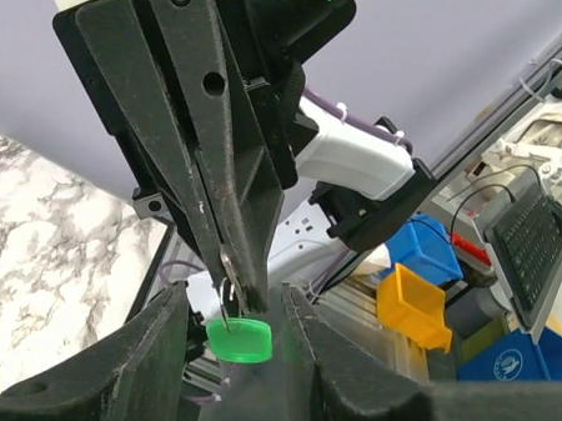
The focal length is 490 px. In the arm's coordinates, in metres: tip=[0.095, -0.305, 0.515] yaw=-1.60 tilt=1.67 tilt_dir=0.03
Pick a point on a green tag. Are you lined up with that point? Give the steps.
Green tag: pixel (246, 342)
Spot straight below the gripper: (215, 319)
Error right in the picture ~ 0.012 m
Error up in the picture ~ -0.004 m
Picture right, in the arm's axes = (cos(yaw), sin(yaw)) = (cos(-1.60), sin(-1.60)) = (-0.029, -1.000)
Picture up, in the arm's axes = (-sin(yaw), cos(yaw)) = (1.000, -0.029)
Move = error right * picture right + error up * picture up = 0.012 * (-0.029, -1.000) + (-0.004) * (1.000, -0.029) = (-0.004, -0.012) m
Goal = tip + move = (0.095, -0.305) + (-0.004, -0.012) = (0.091, -0.317) m
Distance to move = sqrt((-0.004)**2 + (-0.012)**2) = 0.013 m
Lined up (within 0.02 m)? 0.013 < 0.02, so yes
